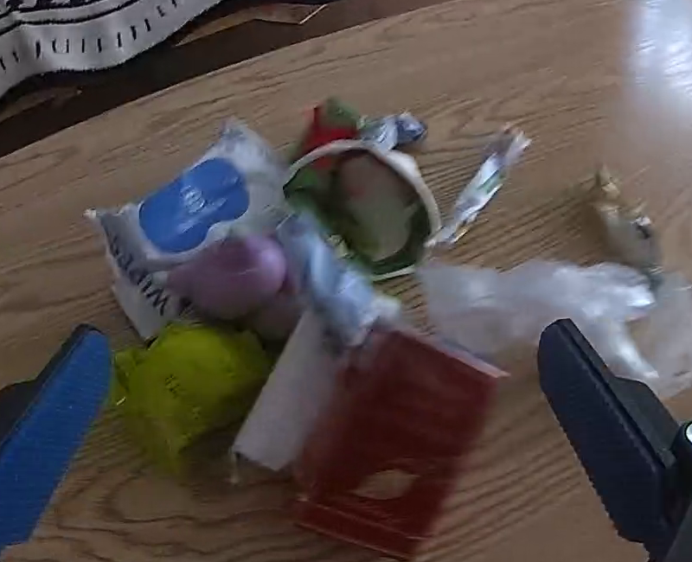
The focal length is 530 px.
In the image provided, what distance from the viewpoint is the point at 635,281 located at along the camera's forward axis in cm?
24.8

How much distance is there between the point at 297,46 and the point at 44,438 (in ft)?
1.61

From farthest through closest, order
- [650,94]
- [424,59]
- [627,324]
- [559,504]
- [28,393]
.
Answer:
1. [424,59]
2. [650,94]
3. [627,324]
4. [559,504]
5. [28,393]

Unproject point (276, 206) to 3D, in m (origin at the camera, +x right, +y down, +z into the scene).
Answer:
(-0.042, -0.045, 0.319)

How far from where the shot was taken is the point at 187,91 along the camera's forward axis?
47.0 centimetres

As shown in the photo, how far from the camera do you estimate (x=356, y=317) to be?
22.2 cm

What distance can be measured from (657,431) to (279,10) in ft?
3.40

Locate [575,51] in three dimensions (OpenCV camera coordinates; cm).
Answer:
(22.7, -21.2, 44.4)

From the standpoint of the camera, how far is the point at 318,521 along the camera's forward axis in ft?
0.66

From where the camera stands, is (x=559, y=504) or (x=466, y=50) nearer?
(x=559, y=504)

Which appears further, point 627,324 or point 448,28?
point 448,28

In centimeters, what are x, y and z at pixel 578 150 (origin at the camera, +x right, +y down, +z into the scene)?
(17.5, -9.1, 36.2)

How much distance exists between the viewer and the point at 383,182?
0.28 metres

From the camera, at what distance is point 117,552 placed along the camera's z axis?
0.23 m

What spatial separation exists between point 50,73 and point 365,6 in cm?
73.2

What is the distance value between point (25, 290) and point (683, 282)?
16.75 inches

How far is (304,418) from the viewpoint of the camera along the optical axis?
227mm

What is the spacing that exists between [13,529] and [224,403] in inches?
6.71

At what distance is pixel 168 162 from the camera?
405 mm

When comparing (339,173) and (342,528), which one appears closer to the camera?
(342,528)

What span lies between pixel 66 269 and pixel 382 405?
263 millimetres

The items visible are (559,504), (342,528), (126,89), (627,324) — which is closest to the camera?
(342,528)

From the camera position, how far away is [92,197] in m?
0.39
